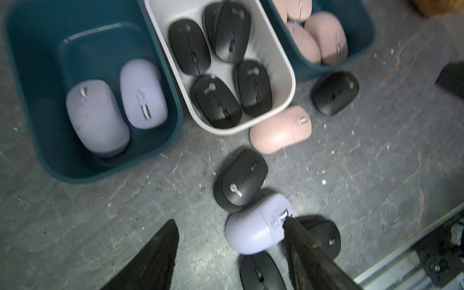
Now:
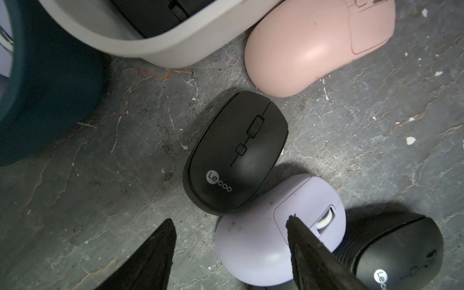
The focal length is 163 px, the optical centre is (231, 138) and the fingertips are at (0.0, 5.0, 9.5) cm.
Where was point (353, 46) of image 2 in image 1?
[294, 137]
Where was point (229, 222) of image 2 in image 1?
[236, 215]
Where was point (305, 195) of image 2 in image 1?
[275, 202]
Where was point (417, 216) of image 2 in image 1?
[327, 220]
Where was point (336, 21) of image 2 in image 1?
[287, 128]
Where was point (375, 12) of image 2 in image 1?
[302, 127]
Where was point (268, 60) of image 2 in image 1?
[261, 138]
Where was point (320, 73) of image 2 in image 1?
[282, 145]
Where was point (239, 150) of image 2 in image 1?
[246, 175]
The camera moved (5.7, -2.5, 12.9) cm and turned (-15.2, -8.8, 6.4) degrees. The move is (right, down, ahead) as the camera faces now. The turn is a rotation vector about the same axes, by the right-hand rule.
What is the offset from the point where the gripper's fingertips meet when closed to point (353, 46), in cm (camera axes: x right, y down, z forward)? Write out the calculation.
Match in image 1: (294, 137)
Lens distortion: small, but non-square pixels can throw off triangulation
Depth by eye ~ 10.6 cm
Right of the camera ~ 8.0 cm
Down from the camera ~ -5.6 cm
Offset = (right, down, depth) - fingertips = (8.0, -5.6, 10.6) - (0.0, 5.0, 9.5) = (8.0, -10.6, 1.1) cm
Between the fingers? no
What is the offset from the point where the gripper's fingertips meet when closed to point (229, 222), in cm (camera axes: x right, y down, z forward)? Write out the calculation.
Match in image 1: (236, 215)
Lens distortion: small, but non-square pixels can throw off triangulation
Depth by eye ~ 13.1 cm
Right of the camera ~ -0.2 cm
Down from the camera ~ 6.3 cm
Offset = (right, down, depth) - fingertips = (-0.2, 6.3, 13.1) - (0.0, 5.0, 9.5) = (-0.2, 1.3, 3.6) cm
Between the fingers? no
